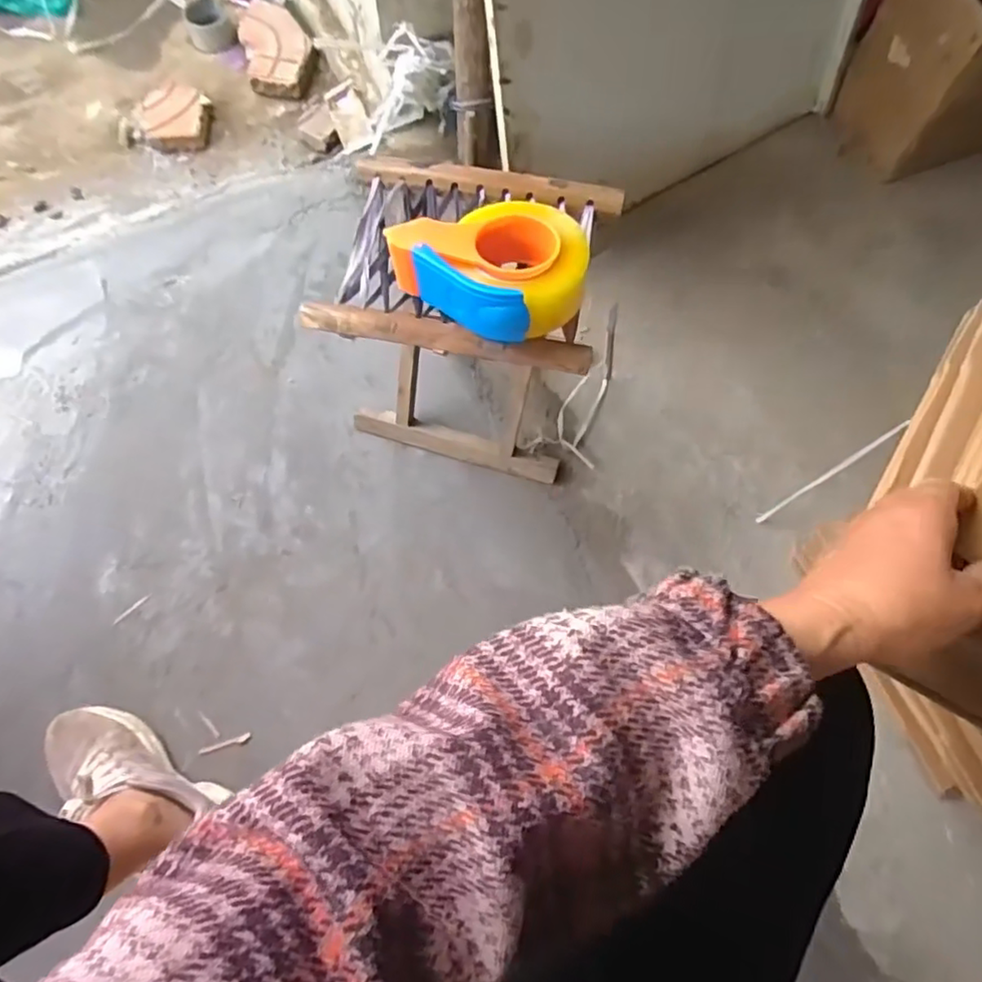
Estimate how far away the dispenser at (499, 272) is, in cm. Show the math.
Endpoints: (390, 263), (590, 263)
True span ≈ 18.4 cm
Apparent span = 590 - 390 = 200 px
Focal length ≈ 630 px
Distance = focal length · true span / apparent span = 630 · 18.4 / 200 = 58.0 cm
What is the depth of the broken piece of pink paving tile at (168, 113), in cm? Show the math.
Endpoints: (133, 117), (213, 117)
True span ≈ 14.1 cm
Apparent span = 213 - 133 = 80 px
Distance = focal length · true span / apparent span = 630 · 14.1 / 80 = 111.0 cm
